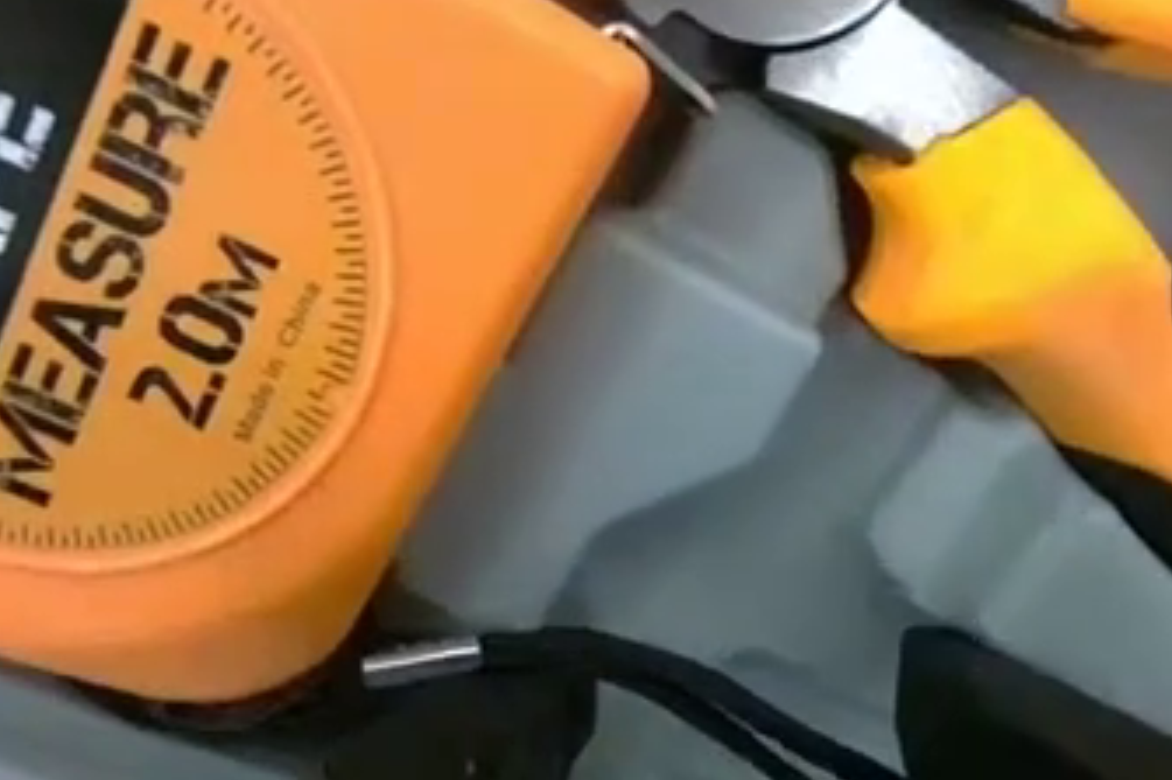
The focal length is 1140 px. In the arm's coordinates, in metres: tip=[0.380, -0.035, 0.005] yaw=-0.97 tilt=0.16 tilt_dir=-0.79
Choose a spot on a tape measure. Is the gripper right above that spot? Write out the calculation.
Tape measure: at (75, 166)
Spot straight below the gripper: (755, 673)
Offset right in the picture ≈ -0.048 m
Offset up in the picture ≈ 0.049 m
Picture right, in the arm's axes = (cos(yaw), sin(yaw)) = (cos(-0.97), sin(-0.97)) = (0.565, -0.825)
Picture up, in the arm's axes = (-sin(yaw), cos(yaw)) = (0.825, 0.565)
Move = offset right × picture right + offset up × picture up = -0.048 × (0.565, -0.825) + 0.049 × (0.825, 0.565) = (0.013, 0.067) m
New position = tip + move = (0.380, -0.035) + (0.013, 0.067) = (0.393, 0.032) m
Length of the move = √(0.013² + 0.067²) = 0.068 m
Lined up (within 0.02 m)? 0.068 ≥ 0.02, so no
